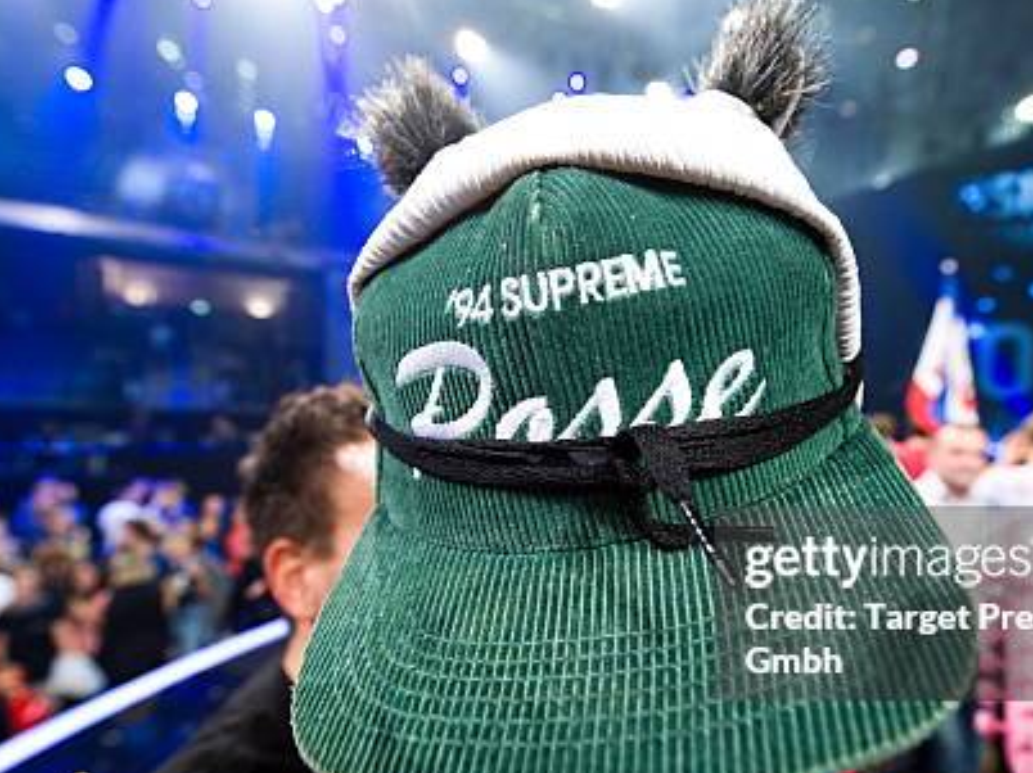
Question: Of the fur ear on cap at <769, 55> and the black strap on cap at <630, 458>, which is a longer way from the camera?
Answer: The fur ear on cap.

